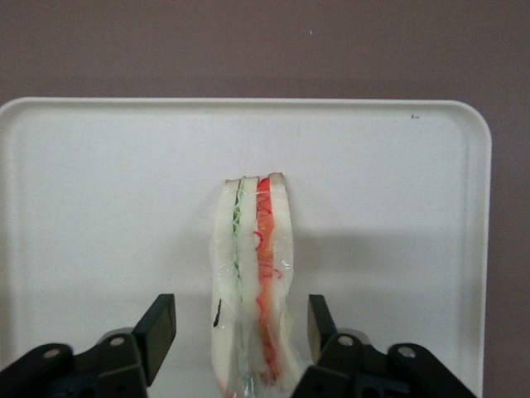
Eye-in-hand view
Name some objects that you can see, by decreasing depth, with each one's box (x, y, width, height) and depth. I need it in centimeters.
- white tray: [0, 99, 491, 298]; 25.0 cm
- plastic wrapped sandwich: [212, 172, 89, 226]; 18.5 cm

